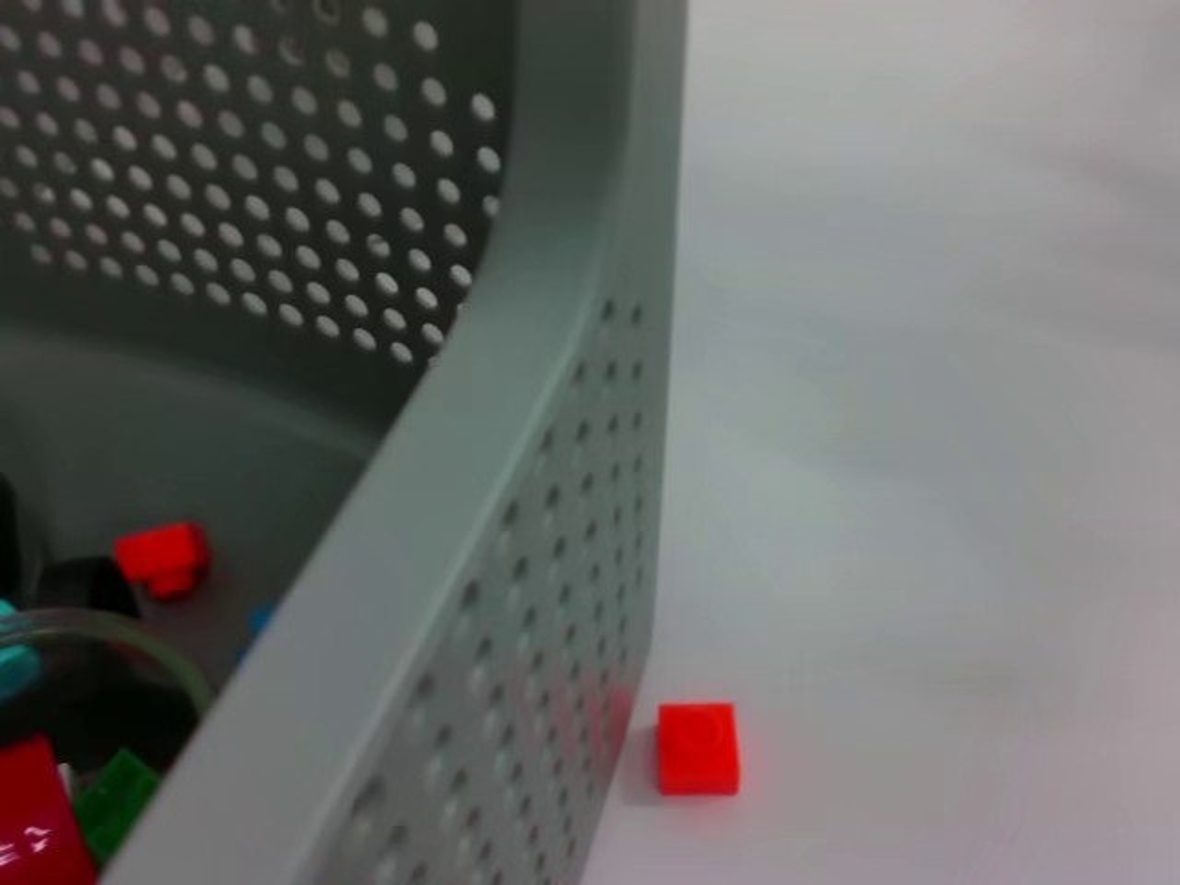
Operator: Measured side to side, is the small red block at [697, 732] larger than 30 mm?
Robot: No
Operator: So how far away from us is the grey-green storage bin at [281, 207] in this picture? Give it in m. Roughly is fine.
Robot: Roughly 0.24 m
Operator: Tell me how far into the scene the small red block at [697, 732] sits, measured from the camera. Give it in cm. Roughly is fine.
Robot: Roughly 23 cm
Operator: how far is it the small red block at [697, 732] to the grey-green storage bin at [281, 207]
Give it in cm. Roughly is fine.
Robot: Roughly 14 cm
